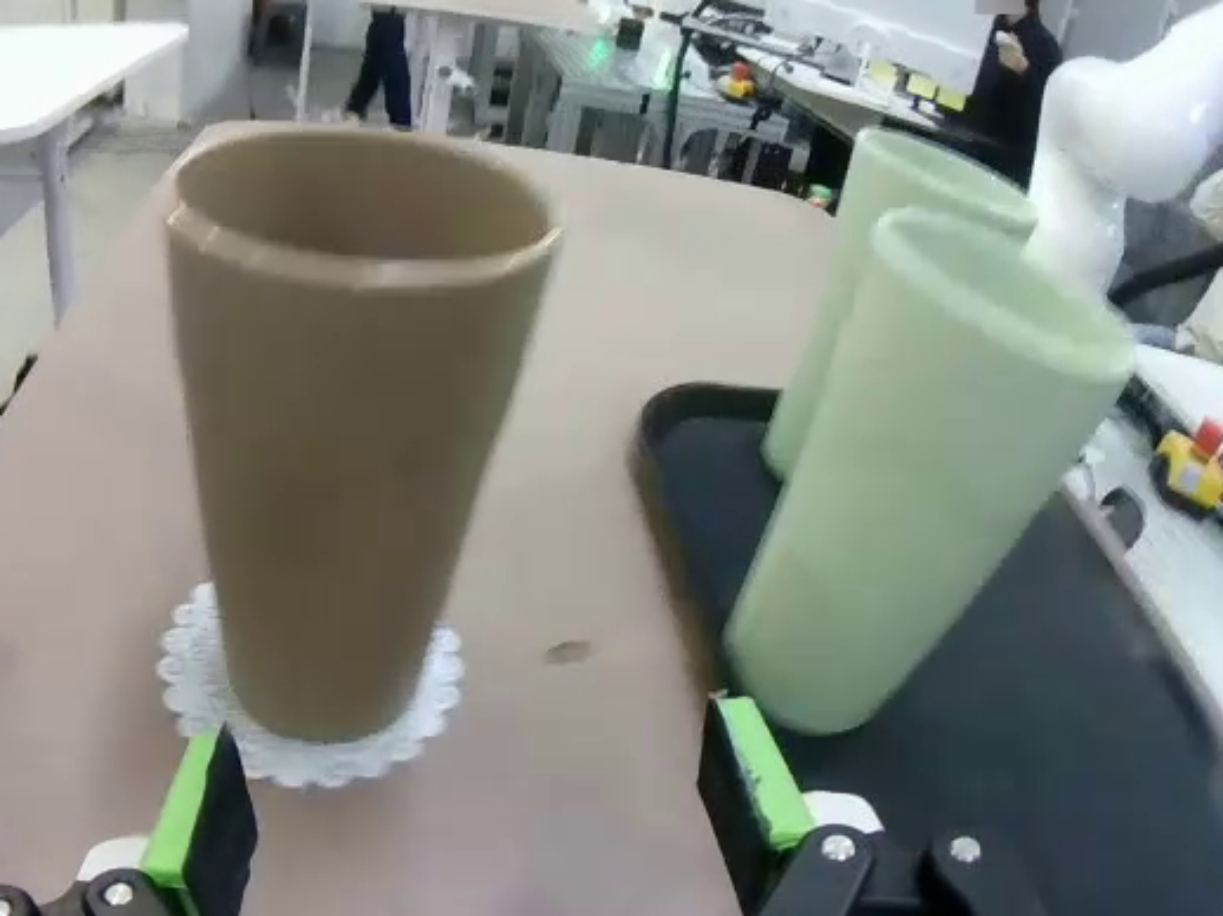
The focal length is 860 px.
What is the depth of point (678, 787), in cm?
25.2
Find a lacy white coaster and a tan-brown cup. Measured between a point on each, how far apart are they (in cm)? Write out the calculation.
Lacy white coaster: at (298, 759), depth ≈ 24.0 cm
Tan-brown cup: at (350, 435), depth ≈ 16.6 cm
Difference across the image ≈ 10.0 cm
Depth difference = 24.0 - 16.6 = 7.4 cm
Distance = √(difference across the image² + depth difference²) = √(10.0² + 7.4²) = 12.4 cm
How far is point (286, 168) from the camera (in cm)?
19.9
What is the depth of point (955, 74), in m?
1.870
